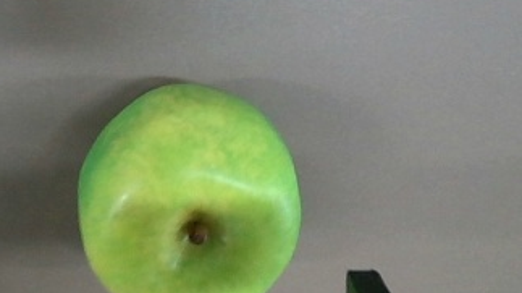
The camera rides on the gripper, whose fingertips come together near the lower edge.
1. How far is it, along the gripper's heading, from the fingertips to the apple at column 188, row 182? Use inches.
~1.5 inches
